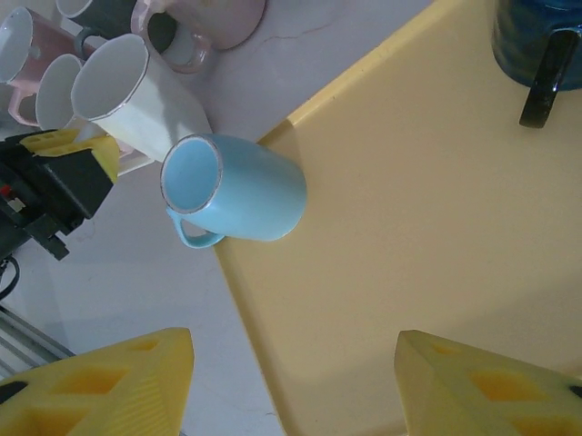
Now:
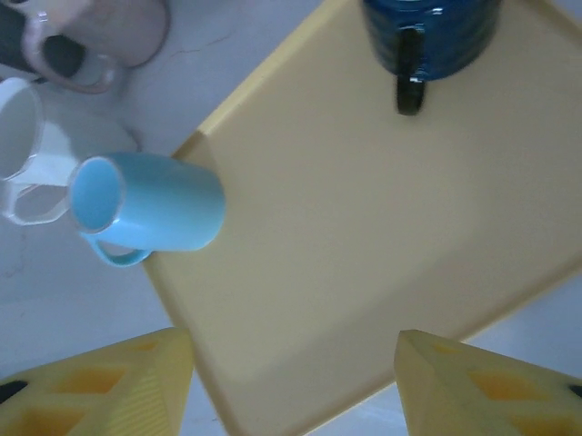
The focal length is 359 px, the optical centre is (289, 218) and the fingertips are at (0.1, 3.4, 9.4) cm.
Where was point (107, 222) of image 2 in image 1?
[200, 205]
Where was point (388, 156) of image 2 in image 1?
[496, 169]
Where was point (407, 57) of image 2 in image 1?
[551, 62]
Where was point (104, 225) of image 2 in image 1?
[196, 207]
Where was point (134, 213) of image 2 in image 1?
[226, 198]
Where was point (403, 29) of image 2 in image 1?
[557, 31]
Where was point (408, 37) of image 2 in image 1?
[558, 40]
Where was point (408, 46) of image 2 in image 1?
[554, 50]
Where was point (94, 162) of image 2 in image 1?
[193, 142]
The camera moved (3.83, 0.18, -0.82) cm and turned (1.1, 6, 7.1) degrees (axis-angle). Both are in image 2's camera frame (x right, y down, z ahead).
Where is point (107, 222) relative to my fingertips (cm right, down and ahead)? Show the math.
Match in image 1: (200, 205)
Lens distortion: small
With the camera's turn undone = (200, 205) rotated by (-1.1, -6, -7.1) degrees = (158, 225)
Disparity in x = 158 - 107 = 51 px
Pixels from centre = 158 - 289 = -131 px
Depth = (focal length * move right - pixels from centre * move ahead) / disparity = (359 * 3.83 - (-131) * (-0.82)) / 51 = (1374.97 - 107.42) / 51 = 1267.55 / 51 = 24.9 cm
Right of the camera = (x - centre x) * depth / focal length = (107 - 289) * 24.9 / 359 = -12.6 cm
Down from the camera = (y - centre y) * depth / focal length = (222 - 218) * 24.9 / 359 = 0.3 cm
Offset = (right, down, depth) - fingertips = (-12.6, 0.3, 24.9) - (0.1, 3.4, 9.4) = (-12.7, -3.1, 15.5) cm
Would the fingertips close on that exact spot? no
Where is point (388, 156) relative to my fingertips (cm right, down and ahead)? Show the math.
Match in image 1: (496, 169)
Lens distortion: small
With the camera's turn undone = (496, 169) rotated by (-1.1, -6, -7.1) degrees = (442, 157)
Disparity in x = 442 - 388 = 54 px
Pixels from centre = 442 - 289 = 153 px
Depth = (focal length * move right - pixels from centre * move ahead) / disparity = (359 * 3.83 - 153 * (-0.82)) / 54 = (1374.97 - (-125.46)) / 54 = 1500.43 / 54 = 27.8 cm
Right of the camera = (x - centre x) * depth / focal length = (388 - 289) * 27.8 / 359 = 7.7 cm
Down from the camera = (y - centre y) * depth / focal length = (156 - 218) * 27.8 / 359 = -4.8 cm
Offset = (right, down, depth) - fingertips = (7.7, -4.8, 27.8) - (0.1, 3.4, 9.4) = (7.6, -8.2, 18.4) cm
Would the fingertips close on that exact spot? no
